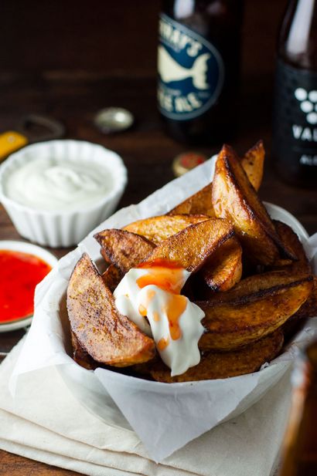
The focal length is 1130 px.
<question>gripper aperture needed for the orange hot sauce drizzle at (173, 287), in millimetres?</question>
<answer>I'd say 21 mm.</answer>
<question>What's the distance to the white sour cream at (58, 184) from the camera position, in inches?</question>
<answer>The depth is 30.5 in.</answer>
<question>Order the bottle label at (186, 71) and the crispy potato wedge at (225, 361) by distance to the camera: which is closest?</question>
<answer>the crispy potato wedge</answer>
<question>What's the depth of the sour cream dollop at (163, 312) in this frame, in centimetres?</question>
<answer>It's 54.7 cm away.</answer>
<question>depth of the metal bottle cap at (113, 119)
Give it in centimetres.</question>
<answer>Estimated at 92.8 cm.</answer>
